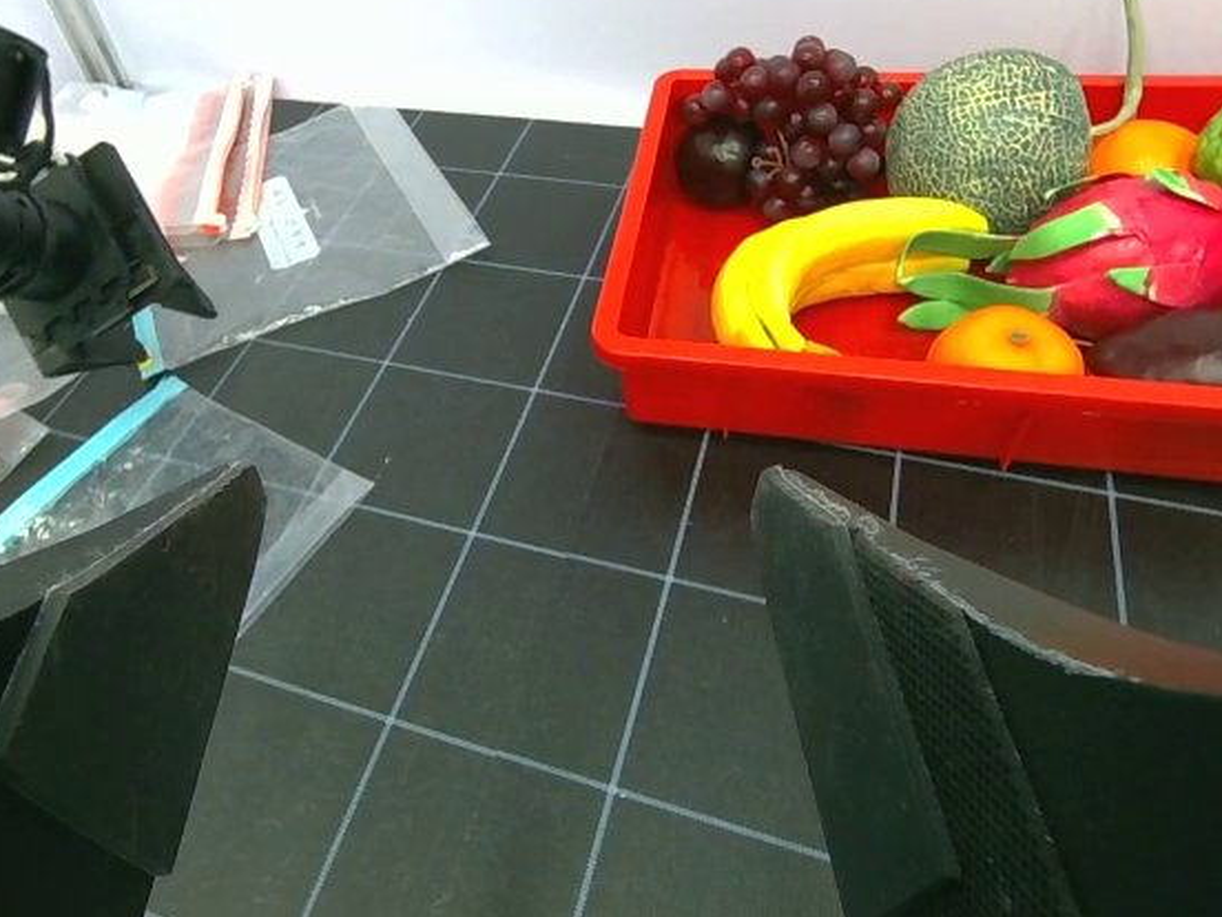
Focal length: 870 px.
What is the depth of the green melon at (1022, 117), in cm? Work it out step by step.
Real size ≈ 9.0 cm
Edges: (994, 50), (1053, 191)
Size in the image = sqrt((1053 - 994)^2 + (191 - 50)^2) = 153 px
Depth = focal length * real size / size in the image = 870 * 9.0 / 153 = 51.2 cm
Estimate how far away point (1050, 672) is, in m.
0.07
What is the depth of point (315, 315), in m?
0.61
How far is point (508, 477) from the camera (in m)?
0.50
